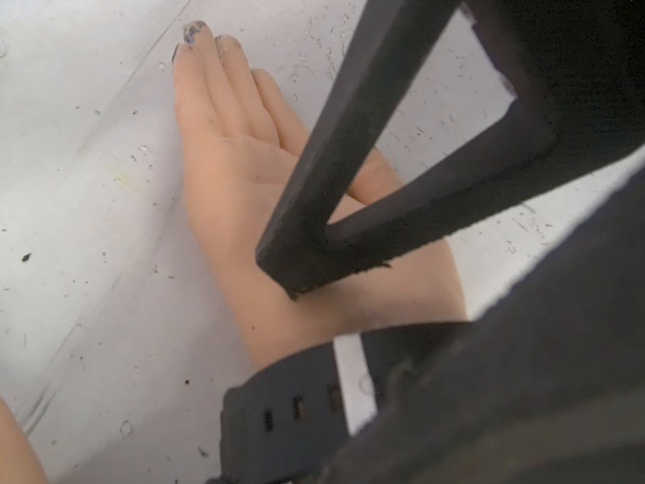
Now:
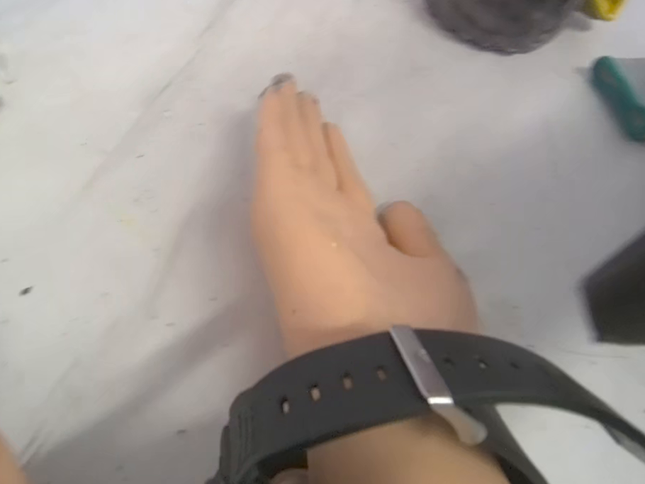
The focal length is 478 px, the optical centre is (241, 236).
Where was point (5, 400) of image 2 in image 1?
[11, 365]
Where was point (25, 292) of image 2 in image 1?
[25, 258]
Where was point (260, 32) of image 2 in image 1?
out of view
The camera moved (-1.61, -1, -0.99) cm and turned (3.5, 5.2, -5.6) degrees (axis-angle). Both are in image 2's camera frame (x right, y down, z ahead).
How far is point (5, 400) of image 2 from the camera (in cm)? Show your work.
Same point in image 1: (11, 365)
Lens distortion: small, but non-square pixels can throw off triangulation
Estimated depth ~ 15.9 cm
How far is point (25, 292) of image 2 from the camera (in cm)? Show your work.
Same point in image 1: (25, 258)
Lens distortion: small
With the camera's turn undone = (25, 258) rotated by (-3.5, -5.2, 5.6) degrees = (-33, 265)
Parallax in x = -33 - 25 = -58 px
Pixels from centre = -33 - 241 = -274 px
Depth = (focal length * move right - pixels from centre * move ahead) / parallax = (478 * (-1.61) - (-274) * (-0.99)) / (-58) = (-769.58 - 271.26) / (-58) = -1040.84 / (-58) = 17.9 cm
